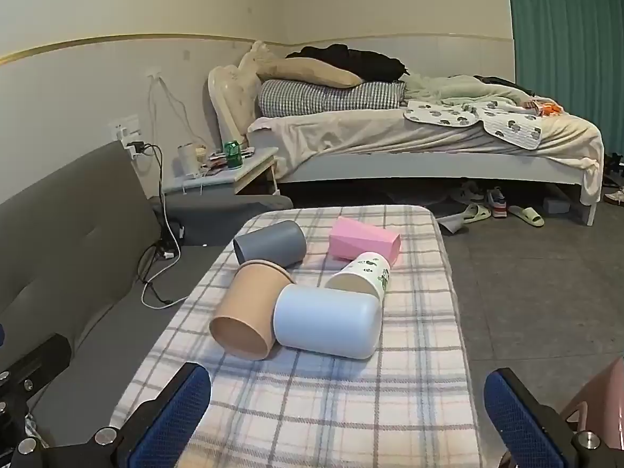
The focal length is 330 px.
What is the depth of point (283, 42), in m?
2.388
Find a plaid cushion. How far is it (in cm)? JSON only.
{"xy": [282, 97], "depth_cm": 168.8}
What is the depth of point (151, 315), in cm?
77.3
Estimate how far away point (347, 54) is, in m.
1.643
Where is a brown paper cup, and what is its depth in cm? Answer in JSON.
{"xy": [241, 326], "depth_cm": 32.6}
